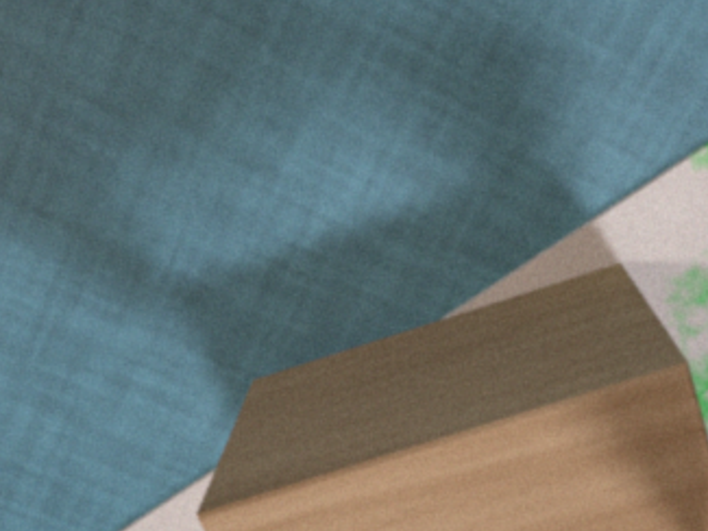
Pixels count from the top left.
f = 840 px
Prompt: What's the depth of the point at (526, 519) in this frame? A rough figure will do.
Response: 15 cm.

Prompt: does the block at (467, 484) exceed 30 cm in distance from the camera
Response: No.

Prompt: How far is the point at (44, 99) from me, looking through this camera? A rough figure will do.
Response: 19 cm.

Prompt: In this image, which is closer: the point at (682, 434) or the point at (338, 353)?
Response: The point at (682, 434).

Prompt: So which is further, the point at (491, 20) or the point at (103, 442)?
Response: The point at (103, 442).

